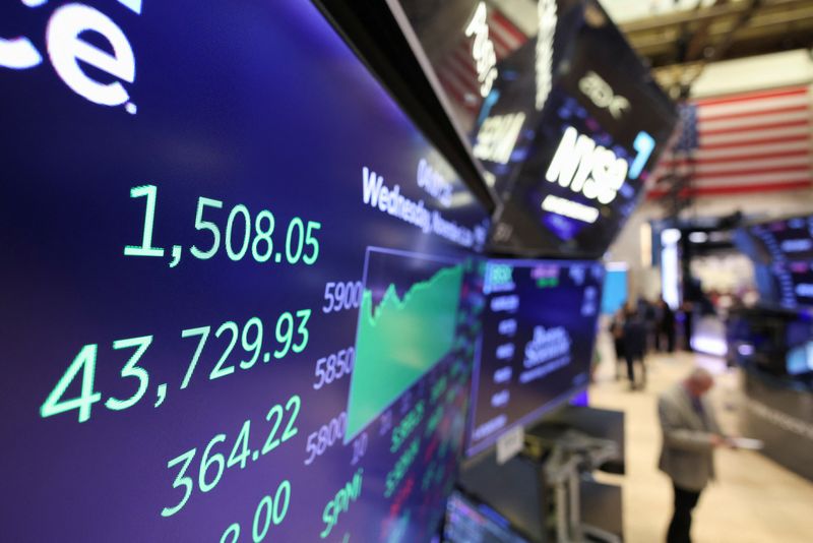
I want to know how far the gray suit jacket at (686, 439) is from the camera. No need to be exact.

335 centimeters

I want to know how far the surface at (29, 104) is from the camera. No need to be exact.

59 centimeters

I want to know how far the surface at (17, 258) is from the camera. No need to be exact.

58 centimeters

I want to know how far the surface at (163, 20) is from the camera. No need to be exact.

67 centimeters

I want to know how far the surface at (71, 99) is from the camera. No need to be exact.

60 centimeters

